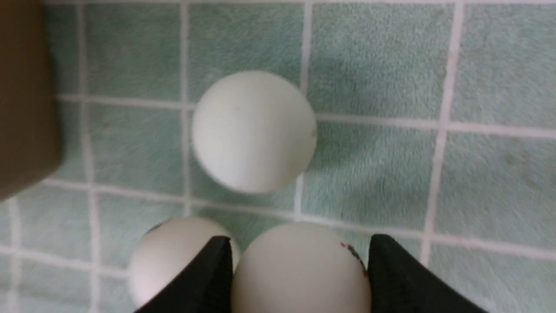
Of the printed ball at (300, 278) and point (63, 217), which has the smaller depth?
The printed ball at (300, 278).
